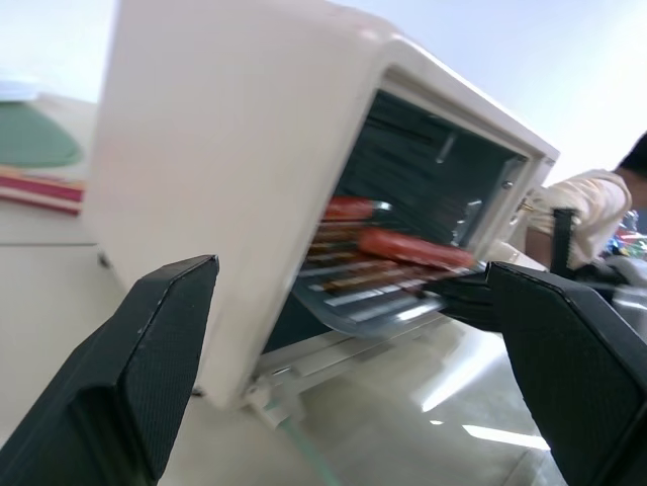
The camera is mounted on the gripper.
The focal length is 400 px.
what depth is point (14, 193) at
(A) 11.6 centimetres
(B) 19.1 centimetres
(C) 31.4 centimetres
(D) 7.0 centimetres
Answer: C
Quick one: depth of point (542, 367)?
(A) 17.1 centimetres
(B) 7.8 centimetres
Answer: B
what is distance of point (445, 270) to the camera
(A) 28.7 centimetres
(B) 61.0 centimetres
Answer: A
